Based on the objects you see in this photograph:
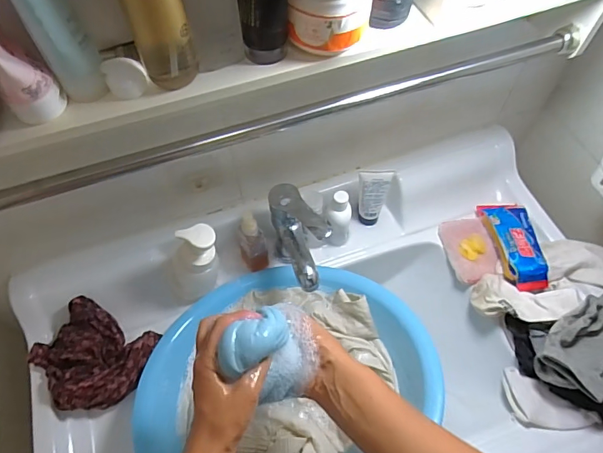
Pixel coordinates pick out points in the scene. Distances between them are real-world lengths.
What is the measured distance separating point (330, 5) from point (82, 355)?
21.28 inches

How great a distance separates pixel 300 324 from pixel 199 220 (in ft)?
0.960

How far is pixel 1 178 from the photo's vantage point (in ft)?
1.557

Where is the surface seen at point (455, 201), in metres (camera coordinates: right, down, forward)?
(0.263, -0.043, 0.740)

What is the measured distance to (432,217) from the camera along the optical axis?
73.7cm

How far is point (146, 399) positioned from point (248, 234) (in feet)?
0.826

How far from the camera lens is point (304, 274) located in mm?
565

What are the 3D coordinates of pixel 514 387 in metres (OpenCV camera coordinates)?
(0.297, 0.224, 0.606)

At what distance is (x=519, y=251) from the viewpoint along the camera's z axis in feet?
2.183

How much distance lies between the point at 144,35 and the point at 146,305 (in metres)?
0.454

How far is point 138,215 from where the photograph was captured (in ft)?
2.108

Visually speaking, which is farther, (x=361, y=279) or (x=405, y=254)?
(x=405, y=254)

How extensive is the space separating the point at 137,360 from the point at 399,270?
0.454 metres

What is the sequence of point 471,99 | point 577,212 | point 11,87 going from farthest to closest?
point 577,212
point 471,99
point 11,87

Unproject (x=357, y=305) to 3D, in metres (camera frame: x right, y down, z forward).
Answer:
(0.081, 0.115, 0.627)

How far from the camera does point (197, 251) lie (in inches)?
22.84

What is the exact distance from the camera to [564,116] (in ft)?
2.361

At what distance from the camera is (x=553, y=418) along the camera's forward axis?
573 millimetres

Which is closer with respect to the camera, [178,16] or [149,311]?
[178,16]

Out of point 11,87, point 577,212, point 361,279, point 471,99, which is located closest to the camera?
point 11,87

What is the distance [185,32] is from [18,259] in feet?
1.526

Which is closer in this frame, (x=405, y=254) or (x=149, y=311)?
(x=149, y=311)

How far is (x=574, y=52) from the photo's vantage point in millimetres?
506
